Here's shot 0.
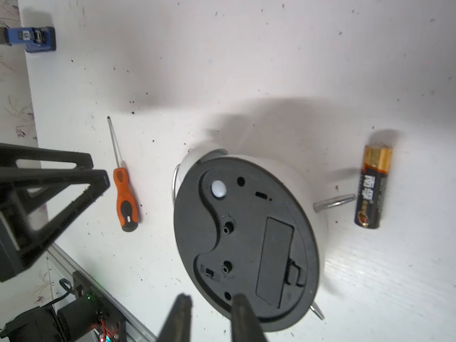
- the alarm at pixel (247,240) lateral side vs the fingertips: Right
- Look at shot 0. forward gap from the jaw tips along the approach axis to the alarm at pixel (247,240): 64 mm
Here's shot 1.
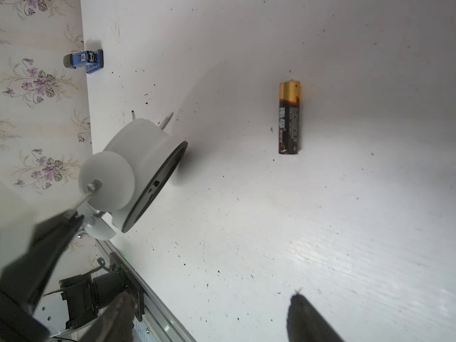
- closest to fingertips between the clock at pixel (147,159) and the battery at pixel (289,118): The battery
